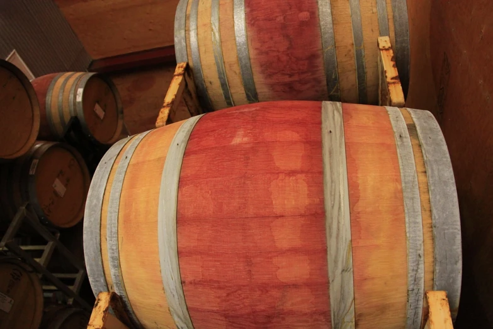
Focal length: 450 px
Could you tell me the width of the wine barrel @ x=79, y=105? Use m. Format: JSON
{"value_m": 0.75}
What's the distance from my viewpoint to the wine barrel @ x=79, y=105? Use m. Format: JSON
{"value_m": 3.63}
